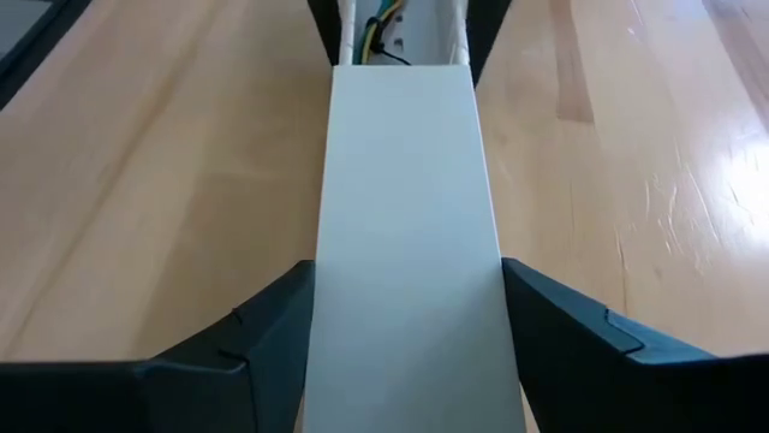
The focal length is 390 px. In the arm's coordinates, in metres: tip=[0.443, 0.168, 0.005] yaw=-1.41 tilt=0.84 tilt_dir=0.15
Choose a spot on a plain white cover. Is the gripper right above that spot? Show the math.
Plain white cover: at (407, 205)
Where the gripper would land: (421, 280)
Error right in the image ≈ -0.004 m
Error up in the image ≈ 0.021 m
Image right, in the arm's axes = (cos(yaw), sin(yaw)) = (cos(-1.41), sin(-1.41)) = (0.160, -0.987)
Image up, in the arm's axes = (-sin(yaw), cos(yaw)) = (0.987, 0.160)
Move = error right × image right + error up × image up = -0.004 × (0.160, -0.987) + 0.021 × (0.987, 0.160) = (0.020, 0.007) m
Goal = tip + move = (0.443, 0.168) + (0.020, 0.007) = (0.463, 0.175) m
Length of the move = √(0.020² + 0.007²) = 0.021 m
Lined up (within 0.02 m)? 0.021 ≥ 0.02, so no
